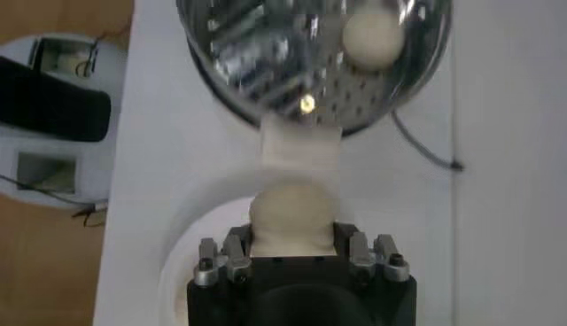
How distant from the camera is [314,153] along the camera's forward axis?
0.304 meters

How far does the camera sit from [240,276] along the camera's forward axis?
0.150m

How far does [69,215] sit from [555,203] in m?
1.466

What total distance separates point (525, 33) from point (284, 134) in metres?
0.608

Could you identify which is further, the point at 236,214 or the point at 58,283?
the point at 58,283

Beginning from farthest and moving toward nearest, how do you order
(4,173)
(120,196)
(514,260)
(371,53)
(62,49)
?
(62,49)
(4,173)
(514,260)
(120,196)
(371,53)

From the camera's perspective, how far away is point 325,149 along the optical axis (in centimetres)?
30.4

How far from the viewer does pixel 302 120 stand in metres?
0.360

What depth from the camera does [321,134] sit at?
0.986ft

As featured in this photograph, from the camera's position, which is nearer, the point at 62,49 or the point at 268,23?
the point at 268,23

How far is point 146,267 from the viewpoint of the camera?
1.493ft

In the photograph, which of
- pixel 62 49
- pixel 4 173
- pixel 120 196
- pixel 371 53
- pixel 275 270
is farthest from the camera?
pixel 62 49

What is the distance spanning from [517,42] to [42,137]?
129.4 centimetres

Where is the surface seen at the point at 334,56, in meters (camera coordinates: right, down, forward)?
(0.063, -0.143, 0.372)

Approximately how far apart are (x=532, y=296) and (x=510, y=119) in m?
0.325

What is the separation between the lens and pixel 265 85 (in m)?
0.357

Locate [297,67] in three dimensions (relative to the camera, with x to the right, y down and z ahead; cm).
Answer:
(1.5, -12.5, 36.4)

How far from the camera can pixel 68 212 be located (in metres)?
1.120

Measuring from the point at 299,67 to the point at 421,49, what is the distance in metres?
0.145

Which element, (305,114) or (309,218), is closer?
(309,218)

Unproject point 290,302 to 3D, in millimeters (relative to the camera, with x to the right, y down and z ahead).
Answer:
(2, 60, 131)

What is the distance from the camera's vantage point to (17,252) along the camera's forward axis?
1.088 meters

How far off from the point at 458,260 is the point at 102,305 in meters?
0.591
